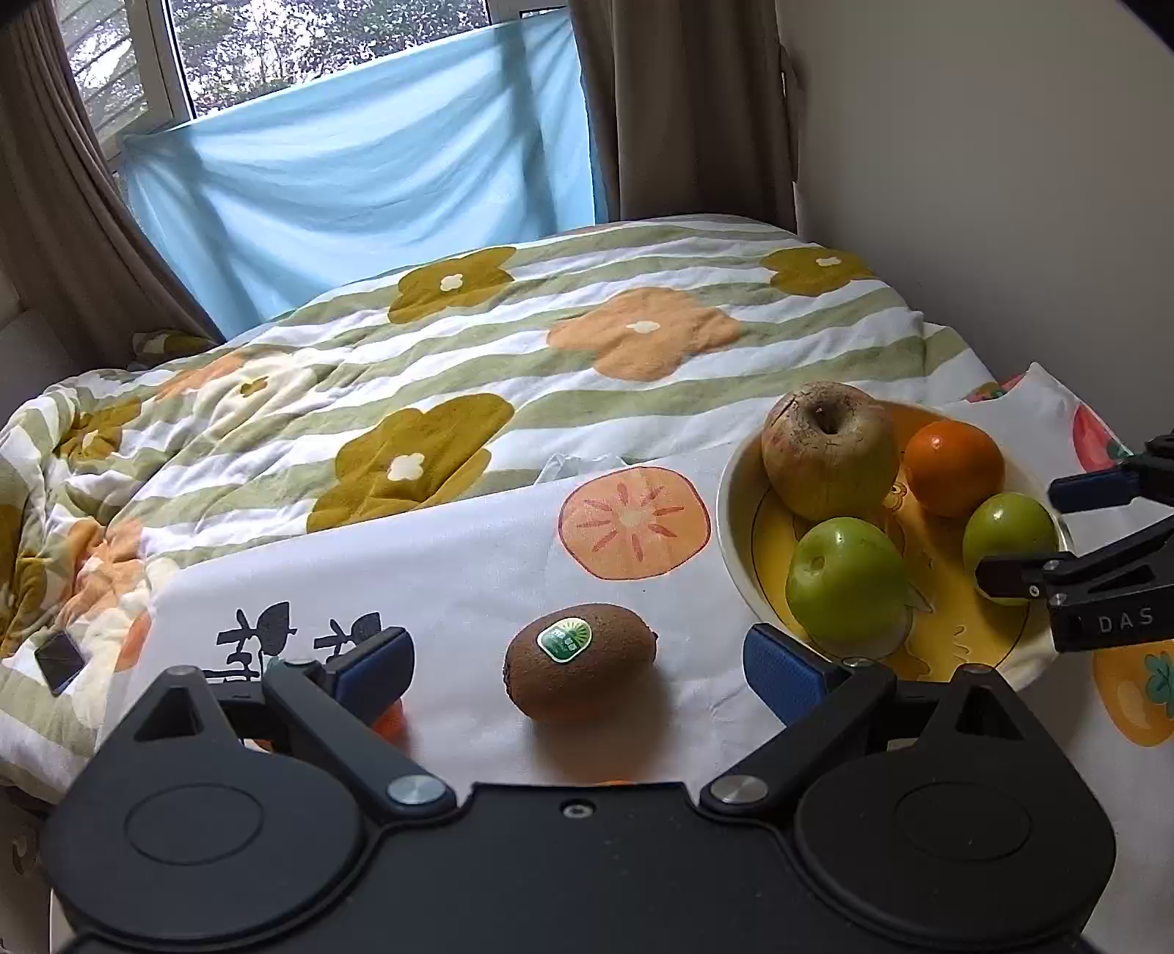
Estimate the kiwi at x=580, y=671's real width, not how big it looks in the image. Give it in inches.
Somewhere near 1.7 inches.
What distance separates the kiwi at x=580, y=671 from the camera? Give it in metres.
Roughly 0.208 metres.
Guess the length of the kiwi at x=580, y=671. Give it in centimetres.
6.2 centimetres or so.
